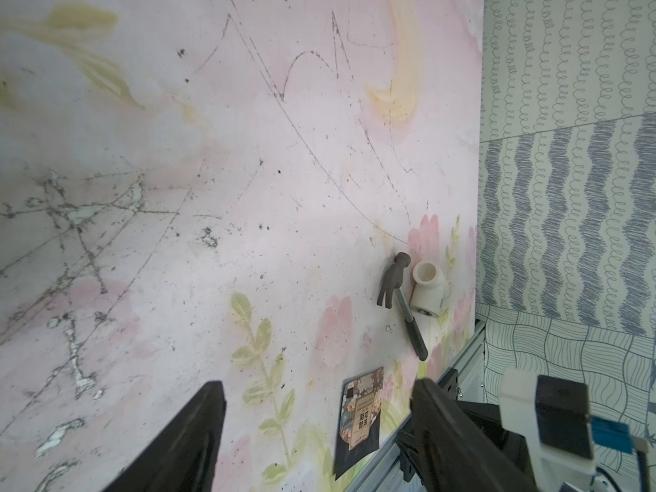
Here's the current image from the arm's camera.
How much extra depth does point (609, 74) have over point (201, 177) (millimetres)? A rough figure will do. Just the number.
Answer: 325
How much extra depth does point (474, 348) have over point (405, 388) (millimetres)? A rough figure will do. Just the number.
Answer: 238
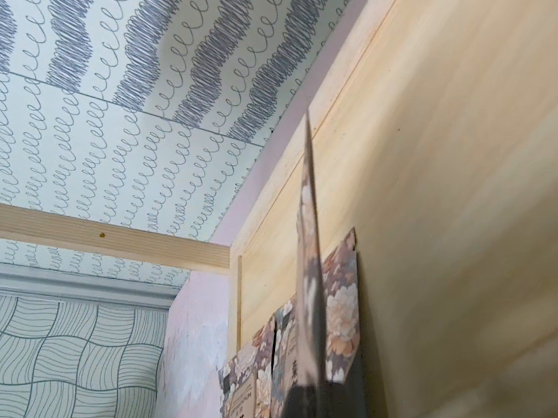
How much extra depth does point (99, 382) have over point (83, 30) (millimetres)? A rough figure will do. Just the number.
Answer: 327
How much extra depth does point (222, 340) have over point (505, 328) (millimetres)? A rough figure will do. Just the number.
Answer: 298
